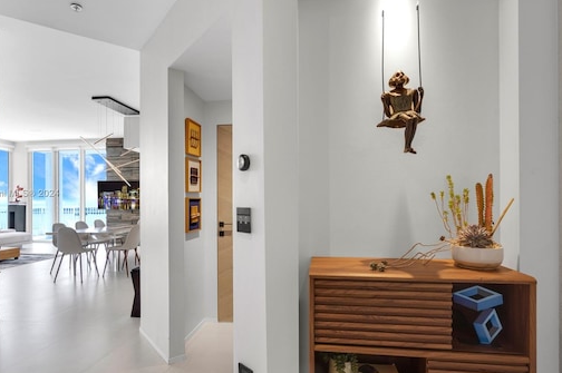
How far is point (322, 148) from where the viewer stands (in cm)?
195

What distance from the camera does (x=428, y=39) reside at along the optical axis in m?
1.90

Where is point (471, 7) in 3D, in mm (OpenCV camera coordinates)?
(976, -922, 1864)

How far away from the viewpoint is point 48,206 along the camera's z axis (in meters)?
10.4

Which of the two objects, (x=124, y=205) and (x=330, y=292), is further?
(x=124, y=205)

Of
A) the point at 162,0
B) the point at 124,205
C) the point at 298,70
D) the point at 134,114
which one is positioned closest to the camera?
the point at 298,70

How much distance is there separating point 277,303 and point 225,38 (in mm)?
1727

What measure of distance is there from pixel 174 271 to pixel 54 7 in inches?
89.2

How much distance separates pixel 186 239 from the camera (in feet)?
10.8

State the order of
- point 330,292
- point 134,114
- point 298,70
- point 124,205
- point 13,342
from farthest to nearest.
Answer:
point 124,205 → point 134,114 → point 13,342 → point 298,70 → point 330,292

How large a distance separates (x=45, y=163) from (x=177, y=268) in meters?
9.86

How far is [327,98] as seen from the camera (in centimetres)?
196

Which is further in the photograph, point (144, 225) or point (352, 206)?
point (144, 225)

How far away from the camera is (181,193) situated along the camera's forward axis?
3.02 m

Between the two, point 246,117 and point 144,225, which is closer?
point 246,117

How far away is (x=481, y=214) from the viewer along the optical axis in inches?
65.0

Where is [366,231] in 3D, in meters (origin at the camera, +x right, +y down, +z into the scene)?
(0.46, 0.24, 1.91)

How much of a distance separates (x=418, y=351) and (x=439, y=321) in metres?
0.16

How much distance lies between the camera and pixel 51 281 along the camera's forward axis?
5564 mm

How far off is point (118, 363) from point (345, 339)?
2.13 metres

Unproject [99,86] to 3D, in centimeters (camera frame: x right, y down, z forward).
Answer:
(-272, -150, 529)

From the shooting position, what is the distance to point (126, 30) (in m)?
3.10

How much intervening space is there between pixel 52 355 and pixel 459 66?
3658mm
